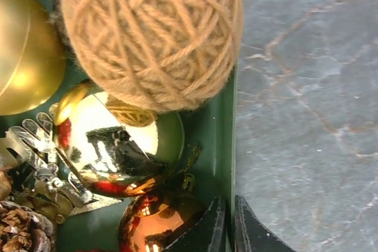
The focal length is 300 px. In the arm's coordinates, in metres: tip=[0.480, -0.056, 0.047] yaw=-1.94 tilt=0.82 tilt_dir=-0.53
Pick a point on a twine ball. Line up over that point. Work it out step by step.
Twine ball: at (155, 49)
Where the gripper would land: (230, 202)
Gap right in the image ~ -0.030 m
Gap up in the image ~ 0.059 m
Image right, in the arm's axes = (cos(yaw), sin(yaw)) = (cos(-1.94), sin(-1.94)) = (-0.361, -0.933)
Image up, in the arm's axes = (-sin(yaw), cos(yaw)) = (0.933, -0.361)
Move = gap right * image right + gap up * image up = -0.030 * (-0.361, -0.933) + 0.059 * (0.933, -0.361) = (0.066, 0.007) m
Target = tip + move = (0.480, -0.056) + (0.066, 0.007) = (0.546, -0.049) m
Distance to move = sqrt(0.066**2 + 0.007**2) = 0.066 m
Lined up already (within 0.02 m)? 0.066 >= 0.02, so no
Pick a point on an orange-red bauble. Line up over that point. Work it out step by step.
Orange-red bauble: at (151, 226)
Where the gripper would land: (230, 202)
Gap right in the image ~ -0.038 m
Gap up in the image ~ -0.009 m
Image right, in the arm's axes = (cos(yaw), sin(yaw)) = (cos(-1.94), sin(-1.94)) = (-0.361, -0.933)
Image up, in the arm's axes = (-sin(yaw), cos(yaw)) = (0.933, -0.361)
Move = gap right * image right + gap up * image up = -0.038 * (-0.361, -0.933) + (-0.009) * (0.933, -0.361) = (0.005, 0.039) m
Target = tip + move = (0.480, -0.056) + (0.005, 0.039) = (0.485, -0.017) m
Distance to move = sqrt(0.005**2 + 0.039**2) = 0.039 m
Lined up already (within 0.02 m)? 0.039 >= 0.02, so no
